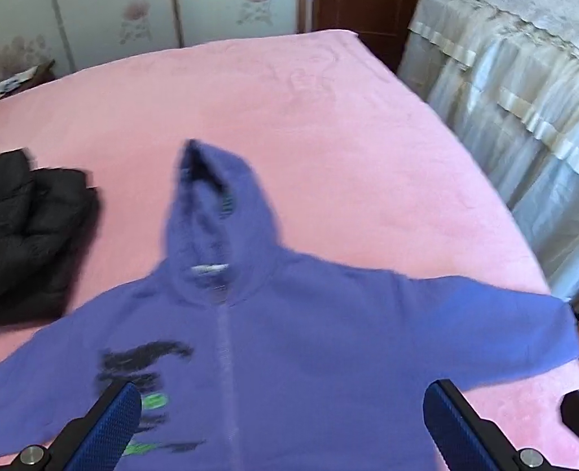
Question: Pixel column 142, row 430 and pixel column 27, row 208: distance (inches)? Number only.
Answer: 16.0

Question: need distance pixel column 268, row 162 to the folded black jacket at column 21, row 236
Measure in inches. Number only.
Answer: 18.9

Question: Which is farther out, the folded black jacket at column 21, row 236 or the pink bed at column 337, row 129?
Answer: pink bed

Question: Of the two, the purple zip hoodie at column 280, row 383 and pixel column 268, row 162, which is closest to the camera?
Answer: purple zip hoodie at column 280, row 383

Question: Find the distance between pixel column 142, row 430 and the camera. Measure in inches. Number only.
Answer: 13.9

